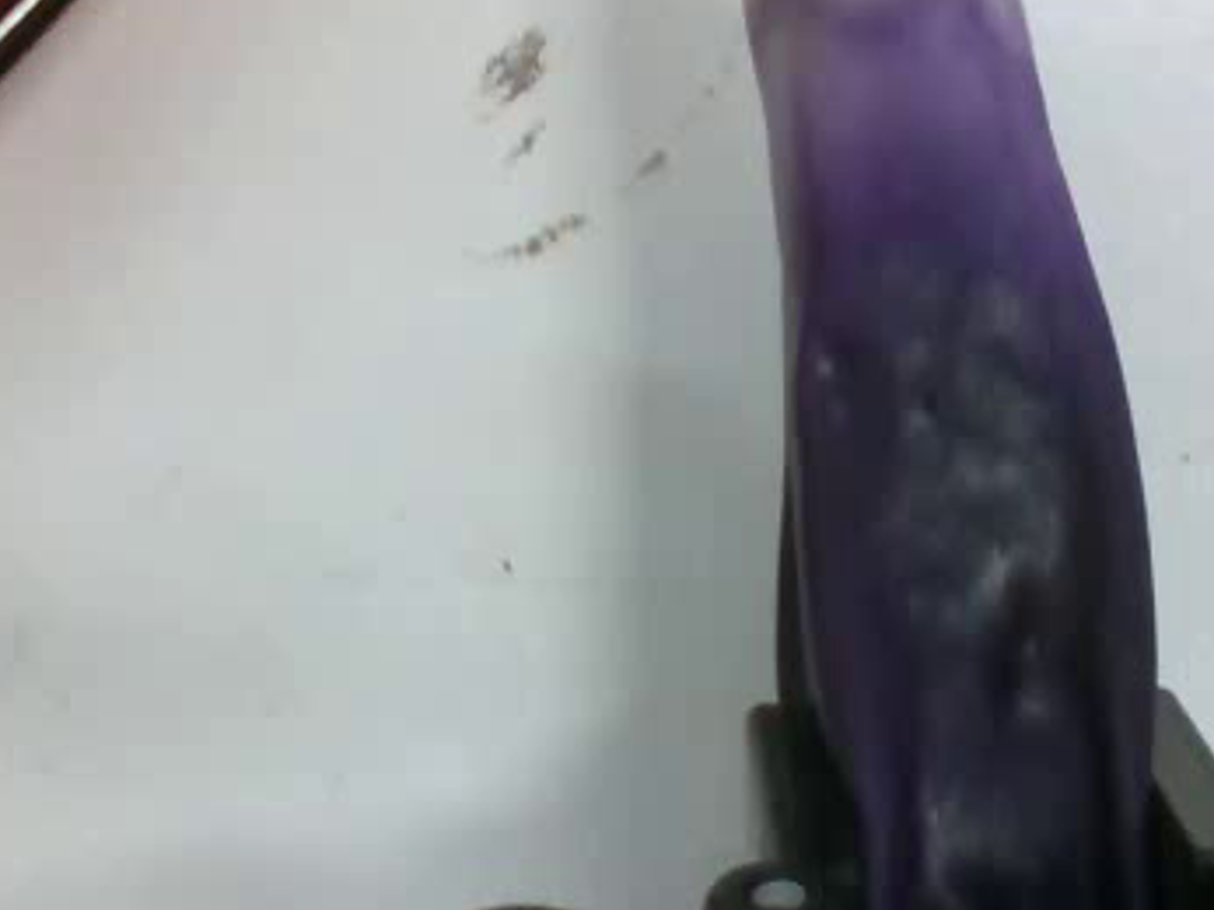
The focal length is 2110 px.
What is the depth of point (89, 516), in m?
0.22
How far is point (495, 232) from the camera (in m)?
0.23
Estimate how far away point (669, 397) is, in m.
0.23
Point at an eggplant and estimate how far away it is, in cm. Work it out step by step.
Location: (963, 509)
Opposite edges: (789, 453), (1131, 428)
Span in the image = √((1131 − 789)² + (453 − 428)²) = 343 px
Physical span ≈ 2.7 cm
Distance from the camera = focal length × physical span ÷ span in the image = 2110 × 2.7 ÷ 343 = 16.6 cm
